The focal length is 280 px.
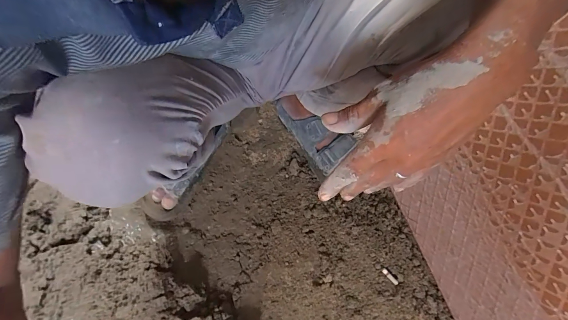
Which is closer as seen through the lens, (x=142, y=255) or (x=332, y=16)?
(x=332, y=16)

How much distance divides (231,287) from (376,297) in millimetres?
258

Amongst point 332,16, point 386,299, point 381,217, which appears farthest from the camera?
point 381,217

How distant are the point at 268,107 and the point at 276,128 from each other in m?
0.062

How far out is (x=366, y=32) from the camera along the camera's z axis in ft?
1.130

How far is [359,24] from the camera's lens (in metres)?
0.352

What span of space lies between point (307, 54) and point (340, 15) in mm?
70

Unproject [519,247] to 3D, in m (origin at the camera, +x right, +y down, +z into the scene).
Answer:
(0.325, 0.120, 0.392)

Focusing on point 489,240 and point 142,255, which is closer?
point 489,240

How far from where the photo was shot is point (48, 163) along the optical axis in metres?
0.212

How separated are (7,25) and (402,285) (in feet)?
1.906

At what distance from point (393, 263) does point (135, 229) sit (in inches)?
19.31

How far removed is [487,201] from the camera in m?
0.424

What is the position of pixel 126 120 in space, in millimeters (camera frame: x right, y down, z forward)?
(-119, -30, 215)

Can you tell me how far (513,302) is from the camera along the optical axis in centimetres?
40.6

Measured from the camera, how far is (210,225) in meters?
0.564

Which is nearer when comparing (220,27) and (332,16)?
(220,27)

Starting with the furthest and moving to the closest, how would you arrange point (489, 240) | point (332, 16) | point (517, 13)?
1. point (489, 240)
2. point (332, 16)
3. point (517, 13)

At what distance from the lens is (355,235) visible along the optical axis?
52.2cm

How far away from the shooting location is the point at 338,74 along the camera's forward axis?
404 mm

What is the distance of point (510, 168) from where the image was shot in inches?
15.36

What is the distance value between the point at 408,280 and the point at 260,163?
1.195 ft

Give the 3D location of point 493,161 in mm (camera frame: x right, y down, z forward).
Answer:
(300, 2, 409)
